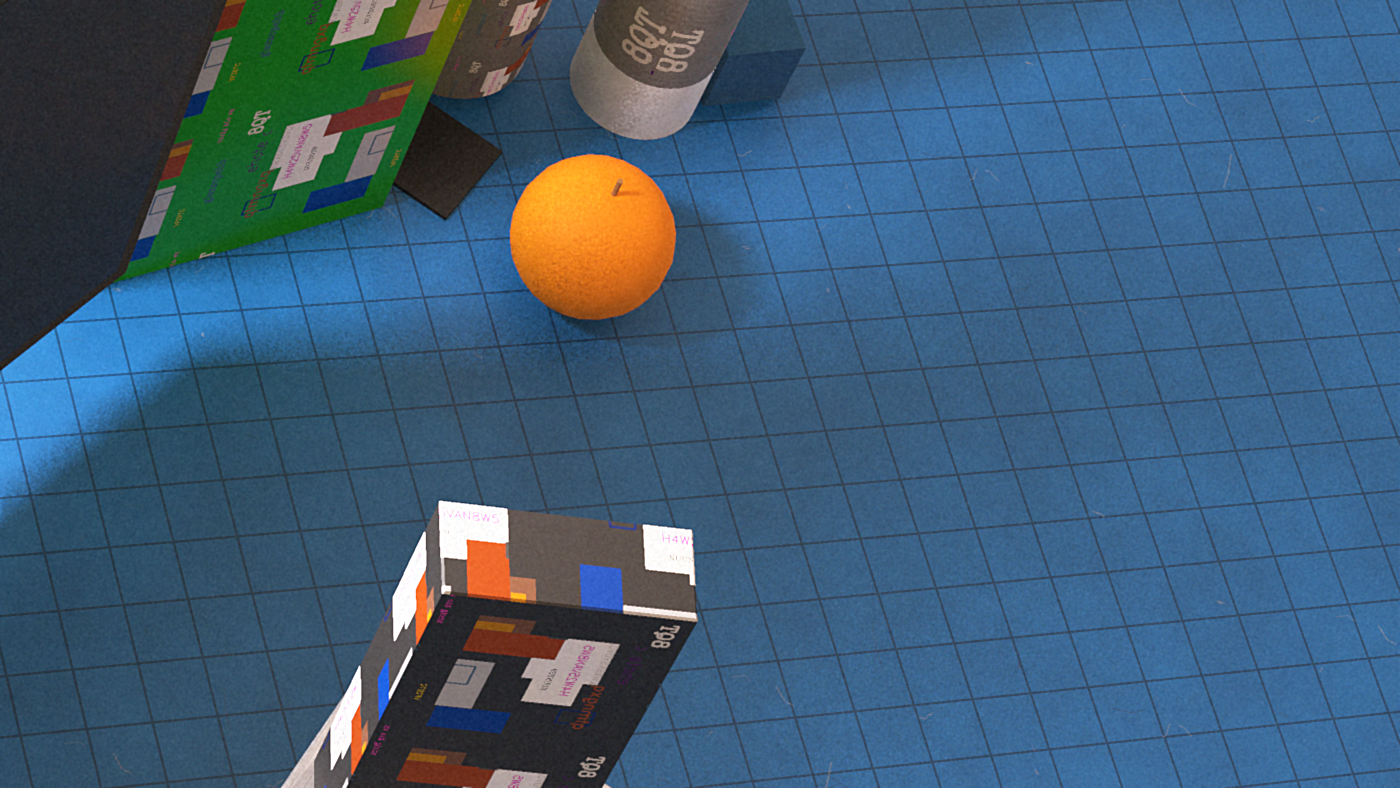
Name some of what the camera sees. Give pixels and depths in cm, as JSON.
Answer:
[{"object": "box", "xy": [514, 653], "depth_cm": 188.2}, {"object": "block", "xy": [757, 56], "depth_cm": 249.8}]

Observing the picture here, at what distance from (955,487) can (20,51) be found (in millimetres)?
611

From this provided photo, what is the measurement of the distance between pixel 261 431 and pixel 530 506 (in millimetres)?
120

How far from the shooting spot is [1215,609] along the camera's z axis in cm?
245.1

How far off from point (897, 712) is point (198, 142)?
38.6 cm

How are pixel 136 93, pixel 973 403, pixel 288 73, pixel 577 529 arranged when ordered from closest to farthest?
1. pixel 577 529
2. pixel 136 93
3. pixel 288 73
4. pixel 973 403

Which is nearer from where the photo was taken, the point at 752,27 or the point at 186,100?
the point at 186,100

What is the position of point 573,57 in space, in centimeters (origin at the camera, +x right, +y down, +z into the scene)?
(-5.8, -15.3, 251.3)

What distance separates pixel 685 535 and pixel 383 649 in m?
0.118

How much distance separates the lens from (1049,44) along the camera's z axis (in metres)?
2.603

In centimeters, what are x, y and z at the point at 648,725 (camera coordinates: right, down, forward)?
(-2.2, 14.0, 233.0)

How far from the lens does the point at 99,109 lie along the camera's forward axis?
2.098 metres

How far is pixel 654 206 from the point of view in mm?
2401

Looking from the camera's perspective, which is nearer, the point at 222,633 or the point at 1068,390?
the point at 222,633

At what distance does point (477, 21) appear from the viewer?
2.427 metres

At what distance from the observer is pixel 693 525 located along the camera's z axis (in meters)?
2.393

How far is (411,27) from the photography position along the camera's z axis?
2.308 meters

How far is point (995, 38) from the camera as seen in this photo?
259.5 cm
